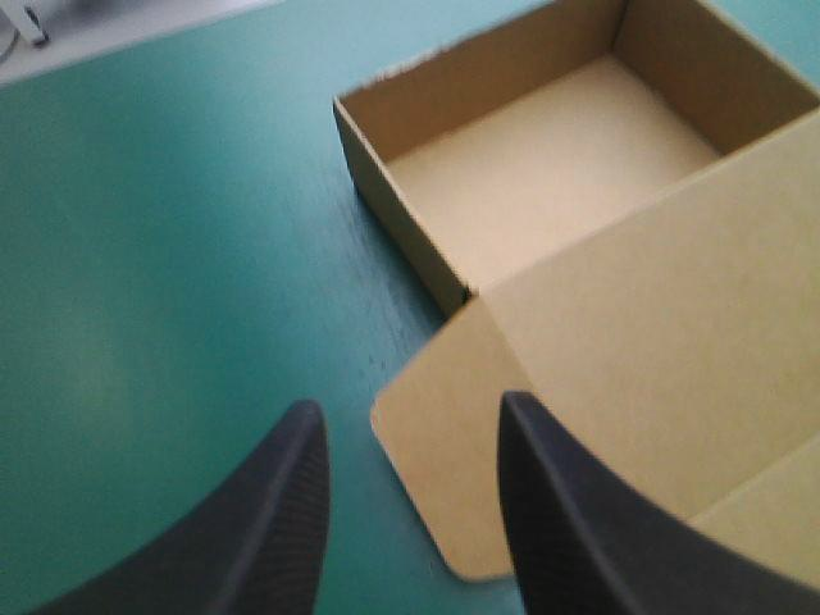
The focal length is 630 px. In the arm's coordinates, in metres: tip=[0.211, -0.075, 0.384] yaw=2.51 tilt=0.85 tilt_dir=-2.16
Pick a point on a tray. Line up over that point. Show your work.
Tray: pixel (551, 168)
Going straight down, the gripper lands at: (439, 559)
Gap right in the image ≈ 0.110 m
Gap up in the image ≈ 0.299 m
Image right, in the arm's axes = (cos(yaw), sin(yaw)) = (cos(2.51), sin(2.51)) = (-0.807, 0.590)
Image up, in the arm's axes = (-sin(yaw), cos(yaw)) = (-0.590, -0.807)
Move = gap right · image right + gap up · image up = 0.110 · (-0.807, 0.590) + 0.299 · (-0.590, -0.807) = (-0.265, -0.176) m
Goal = tip + move = (0.211, -0.075) + (-0.265, -0.176) = (-0.054, -0.251) m
Distance to move = √((-0.265)² + (-0.176)²) = 0.318 m
Lined up before moving (within 0.02 m)? 0.318 ≥ 0.02, so no
